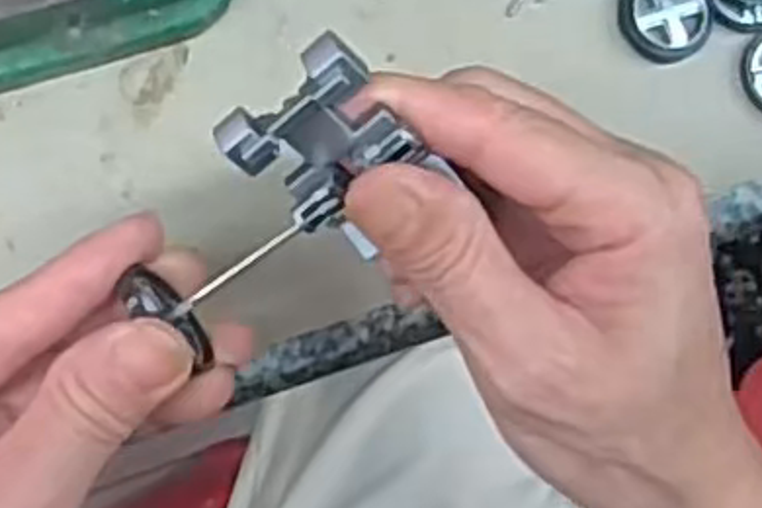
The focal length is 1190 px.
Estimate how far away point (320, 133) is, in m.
0.236
